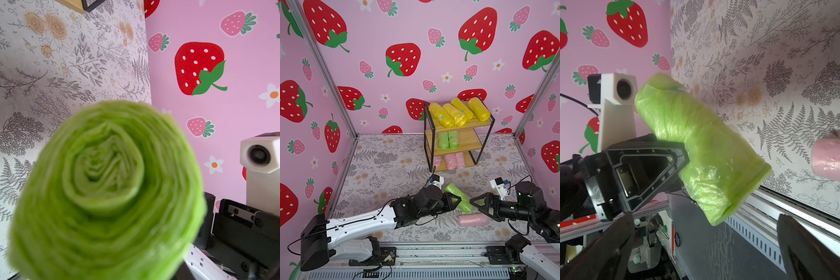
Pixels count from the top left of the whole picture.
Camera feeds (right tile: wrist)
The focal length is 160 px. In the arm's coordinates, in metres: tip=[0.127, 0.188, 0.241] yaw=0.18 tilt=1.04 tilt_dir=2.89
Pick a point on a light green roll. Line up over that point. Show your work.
Light green roll: at (712, 157)
Going straight down, the gripper lands at: (735, 213)
Offset right in the picture ~ -0.016 m
Offset up in the picture ~ 0.035 m
Picture right, in the arm's axes = (cos(yaw), sin(yaw)) = (cos(0.18), sin(0.18)) = (0.984, 0.179)
Picture up, in the arm's axes = (-sin(yaw), cos(yaw)) = (-0.179, 0.984)
Move = offset right * picture right + offset up * picture up = -0.016 * (0.984, 0.179) + 0.035 * (-0.179, 0.984) = (-0.022, 0.032) m
New position = tip + move = (0.127, 0.188) + (-0.022, 0.032) = (0.105, 0.220) m
Length of the move = sqrt((-0.022)**2 + 0.032**2) = 0.039 m
Lined up before the move (within 0.02 m)? 0.039 >= 0.02, so no
